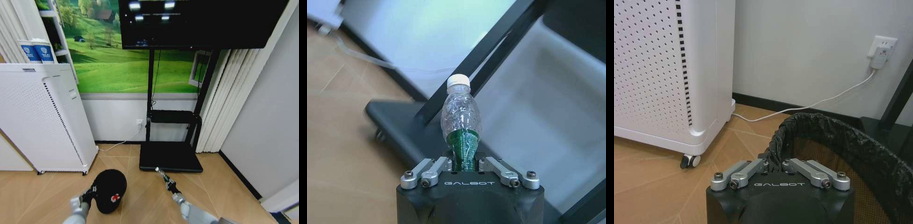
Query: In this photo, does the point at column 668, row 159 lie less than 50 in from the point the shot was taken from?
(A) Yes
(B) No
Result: A
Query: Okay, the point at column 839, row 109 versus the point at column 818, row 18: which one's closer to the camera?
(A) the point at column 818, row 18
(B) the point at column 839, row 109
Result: A
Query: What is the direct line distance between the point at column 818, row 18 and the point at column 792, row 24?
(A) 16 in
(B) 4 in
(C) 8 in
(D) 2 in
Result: B
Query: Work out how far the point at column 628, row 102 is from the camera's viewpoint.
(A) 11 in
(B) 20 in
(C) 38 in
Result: B
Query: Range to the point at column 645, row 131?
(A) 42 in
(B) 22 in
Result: B
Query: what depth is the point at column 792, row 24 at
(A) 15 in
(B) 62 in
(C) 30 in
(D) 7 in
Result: C
